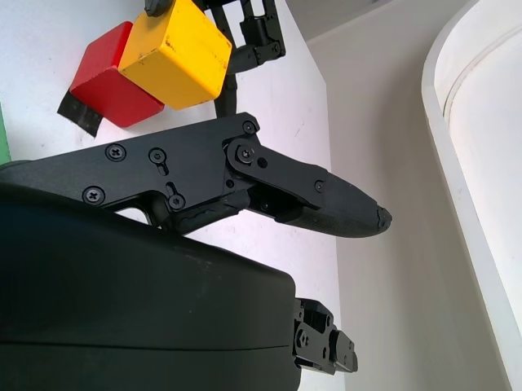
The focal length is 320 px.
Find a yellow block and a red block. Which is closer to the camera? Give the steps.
Yellow block: pixel (176, 53), depth ~ 19.1 cm
Red block: pixel (100, 87), depth ~ 21.8 cm
Compare the depths: 19.1 < 21.8
Closer to the camera: yellow block
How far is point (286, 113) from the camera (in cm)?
60.0
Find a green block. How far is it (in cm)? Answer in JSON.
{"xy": [4, 148], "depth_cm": 13.8}
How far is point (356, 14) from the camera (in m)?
1.295
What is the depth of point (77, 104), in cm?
22.6
